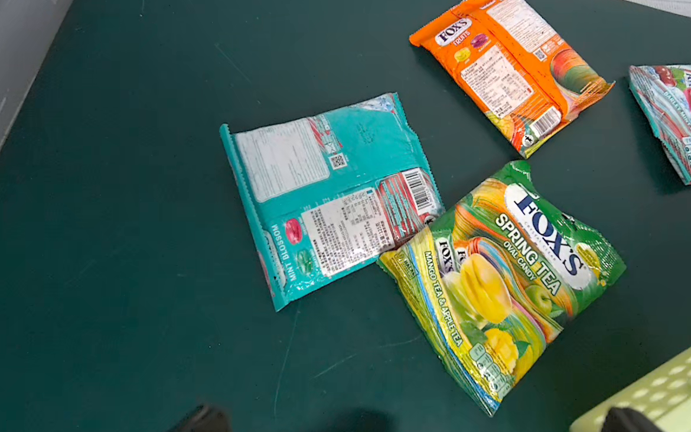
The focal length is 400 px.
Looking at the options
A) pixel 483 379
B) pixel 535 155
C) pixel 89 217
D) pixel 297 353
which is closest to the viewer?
pixel 483 379

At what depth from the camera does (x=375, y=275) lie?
0.31 meters

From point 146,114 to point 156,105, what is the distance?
0.01 meters

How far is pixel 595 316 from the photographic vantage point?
0.30 metres

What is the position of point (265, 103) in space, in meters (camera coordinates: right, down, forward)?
(-0.065, -0.092, 0.361)

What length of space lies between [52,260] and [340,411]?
0.726 feet

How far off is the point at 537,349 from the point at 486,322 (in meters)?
0.04

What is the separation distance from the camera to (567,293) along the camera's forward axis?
290 mm

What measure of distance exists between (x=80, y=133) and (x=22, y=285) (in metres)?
0.11

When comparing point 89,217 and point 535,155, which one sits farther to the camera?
point 535,155

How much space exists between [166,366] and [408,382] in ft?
0.54

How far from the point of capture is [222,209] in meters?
0.33

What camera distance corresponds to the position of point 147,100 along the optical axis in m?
0.36

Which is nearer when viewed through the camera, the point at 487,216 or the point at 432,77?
the point at 487,216

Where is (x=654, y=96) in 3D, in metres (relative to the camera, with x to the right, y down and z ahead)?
(0.316, -0.115, 0.354)

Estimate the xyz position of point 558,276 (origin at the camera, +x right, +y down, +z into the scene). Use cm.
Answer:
(17.1, 4.6, 29.4)

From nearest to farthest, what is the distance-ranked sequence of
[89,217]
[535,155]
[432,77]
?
[89,217], [535,155], [432,77]

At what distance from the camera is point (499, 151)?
0.35 m

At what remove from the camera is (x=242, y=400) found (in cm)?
28.6

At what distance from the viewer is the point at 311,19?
39.3cm

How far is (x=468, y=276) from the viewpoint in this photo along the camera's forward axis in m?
0.30

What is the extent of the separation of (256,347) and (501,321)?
17.8 cm

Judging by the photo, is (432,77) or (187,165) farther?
(432,77)
